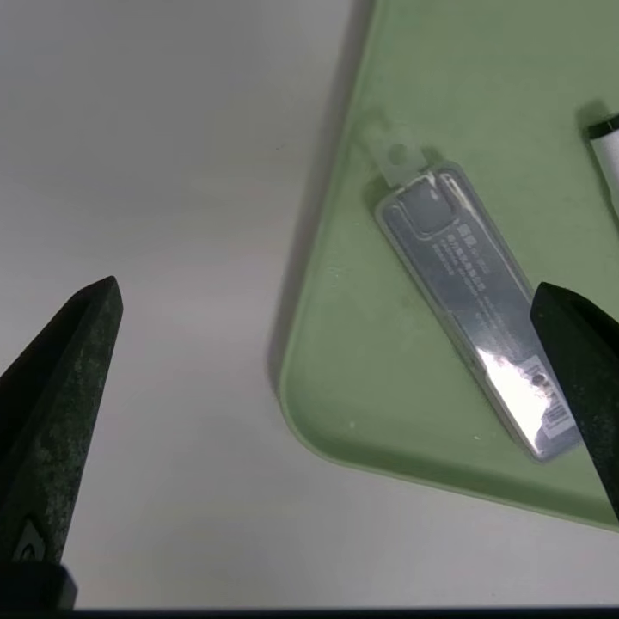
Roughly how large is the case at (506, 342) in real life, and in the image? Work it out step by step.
Real span ≈ 13.1 cm
Edges: (404, 173), (571, 449)
Apparent span = √((571 - 404)² + (449 - 173)²) = 323 px
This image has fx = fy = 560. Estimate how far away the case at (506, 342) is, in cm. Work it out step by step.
Distance from the camera = focal length × real span / apparent span = 560 × 13.1 / 323 = 22.7 cm
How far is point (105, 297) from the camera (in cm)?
11.4
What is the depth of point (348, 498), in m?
0.25
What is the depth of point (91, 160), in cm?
22.5
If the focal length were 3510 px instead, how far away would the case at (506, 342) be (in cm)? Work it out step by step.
Distance from the camera = focal length × real span / apparent span = 3510 × 13.1 / 323 = 142.4 cm
